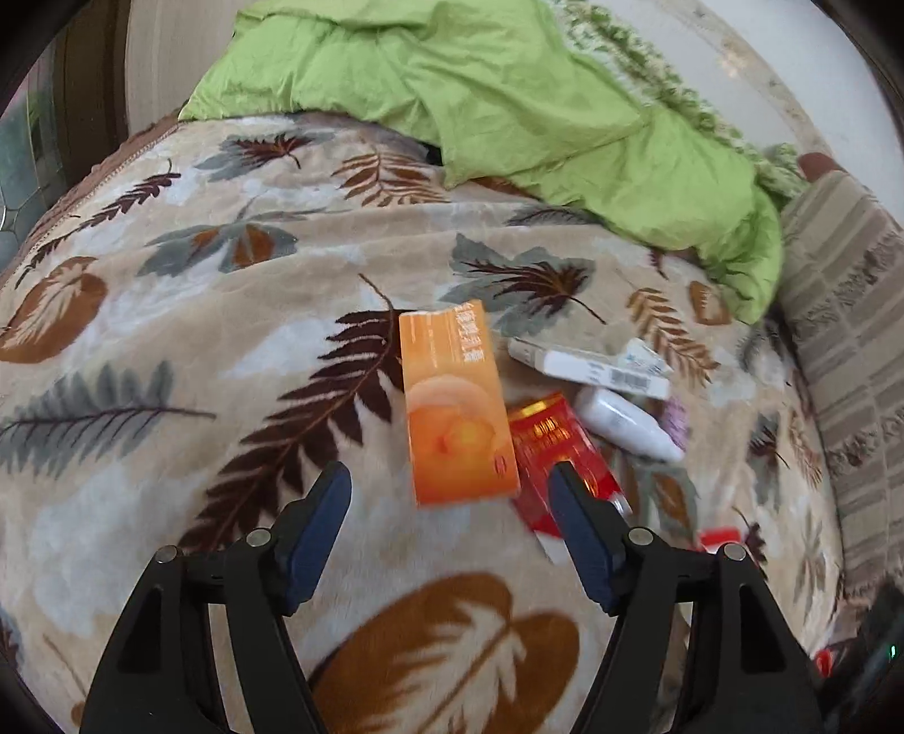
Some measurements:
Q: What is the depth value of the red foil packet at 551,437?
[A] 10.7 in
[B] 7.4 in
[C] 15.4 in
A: B
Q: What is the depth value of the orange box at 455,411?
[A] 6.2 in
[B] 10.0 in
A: A
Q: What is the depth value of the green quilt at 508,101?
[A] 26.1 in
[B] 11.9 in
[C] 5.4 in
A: B
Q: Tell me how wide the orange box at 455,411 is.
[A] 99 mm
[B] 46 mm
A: B
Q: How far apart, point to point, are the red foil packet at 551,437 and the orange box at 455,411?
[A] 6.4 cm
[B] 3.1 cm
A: A
